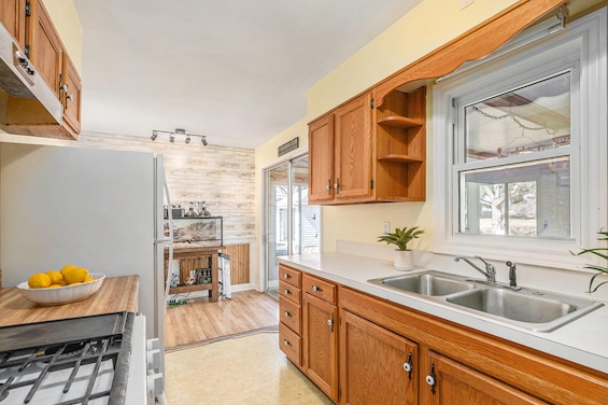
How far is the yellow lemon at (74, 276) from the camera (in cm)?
145.0
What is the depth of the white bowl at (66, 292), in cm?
133.5
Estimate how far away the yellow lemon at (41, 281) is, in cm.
135.4
